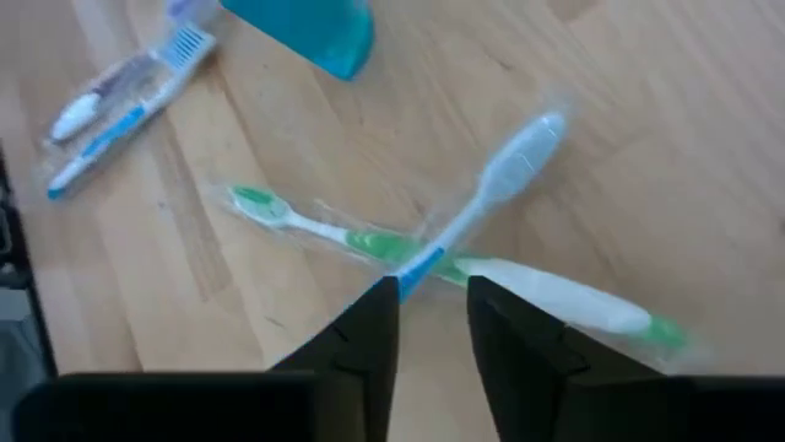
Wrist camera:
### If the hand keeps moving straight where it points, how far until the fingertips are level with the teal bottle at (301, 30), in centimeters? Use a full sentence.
Projected onto the approach axis, the distance from the fingertips to the teal bottle at (301, 30) comes to 6.0 cm.

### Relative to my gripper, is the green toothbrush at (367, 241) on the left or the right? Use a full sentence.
To line up with the green toothbrush at (367, 241), the gripper must shift left.

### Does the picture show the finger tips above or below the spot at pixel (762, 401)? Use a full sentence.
In the picture, the finger tips are above the spot at pixel (762, 401).

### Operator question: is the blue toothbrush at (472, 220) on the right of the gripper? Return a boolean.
true

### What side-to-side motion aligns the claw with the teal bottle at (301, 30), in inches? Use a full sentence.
Seen from the wrist camera, the teal bottle at (301, 30) is offset from the fingertips by 1.7 in to the left.

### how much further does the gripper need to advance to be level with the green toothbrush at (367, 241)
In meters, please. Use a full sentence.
To be level with the green toothbrush at (367, 241), the gripper must still advance 0.058 m.

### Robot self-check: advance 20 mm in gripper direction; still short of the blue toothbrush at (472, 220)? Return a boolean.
true

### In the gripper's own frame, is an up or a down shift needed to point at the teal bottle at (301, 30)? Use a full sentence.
To aim directly at the teal bottle at (301, 30), the end effector must shift, in its own frame, up.

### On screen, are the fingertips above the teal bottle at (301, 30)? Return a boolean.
False.

